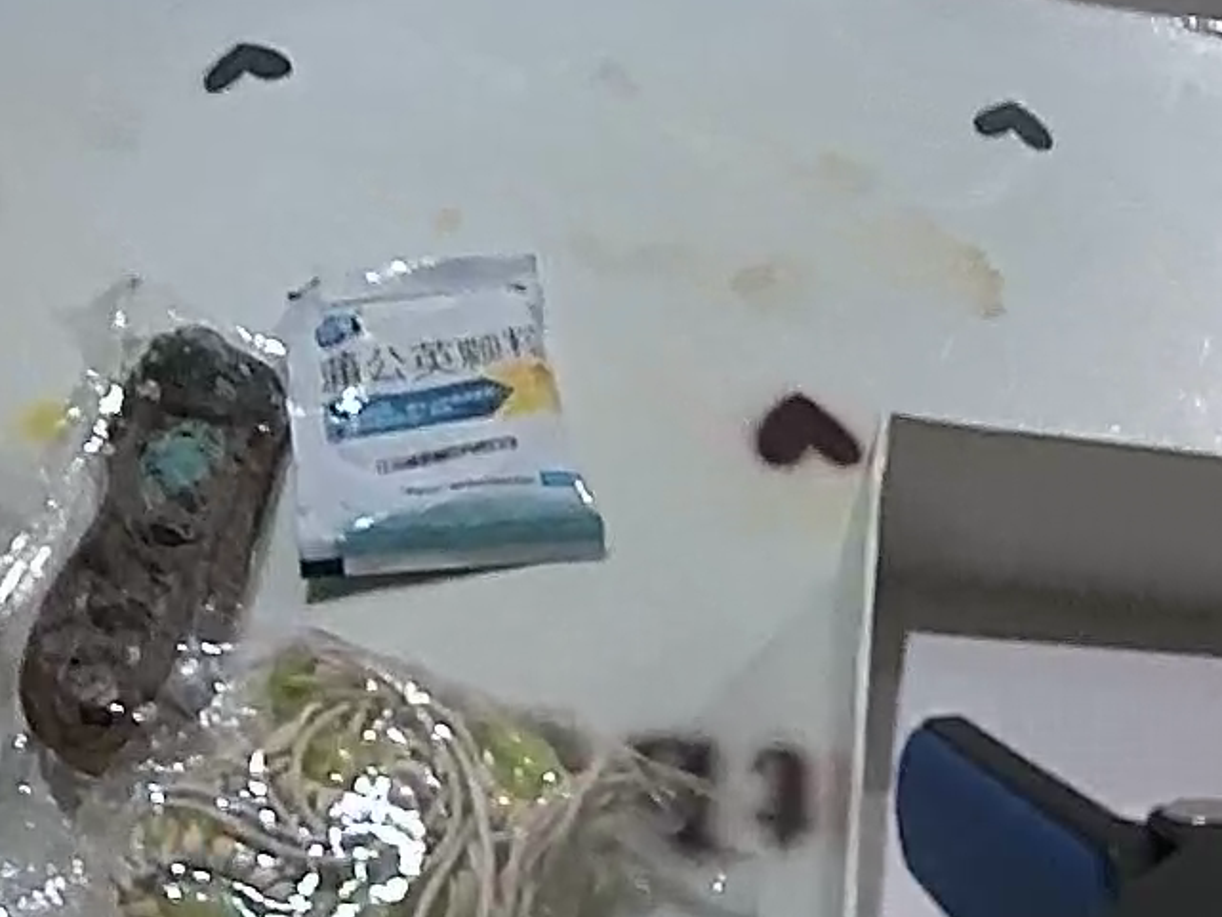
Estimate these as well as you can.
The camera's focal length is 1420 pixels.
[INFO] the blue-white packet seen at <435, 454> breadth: 65 mm
